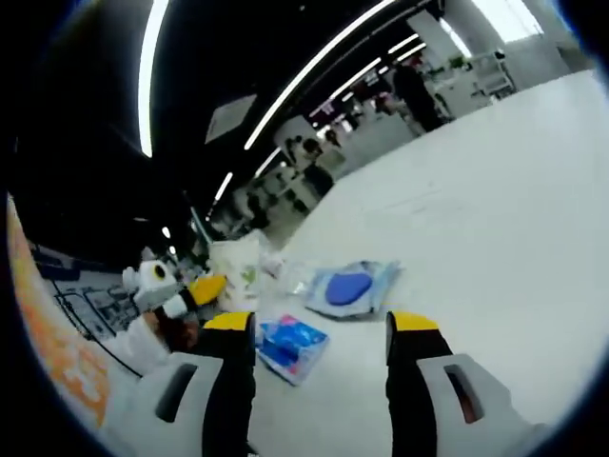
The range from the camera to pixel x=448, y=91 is 1.88 m.
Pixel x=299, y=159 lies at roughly 3.63 m from the camera.
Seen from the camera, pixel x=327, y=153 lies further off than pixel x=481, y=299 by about 2.69 m.
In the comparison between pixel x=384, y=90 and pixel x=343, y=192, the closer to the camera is pixel x=343, y=192.
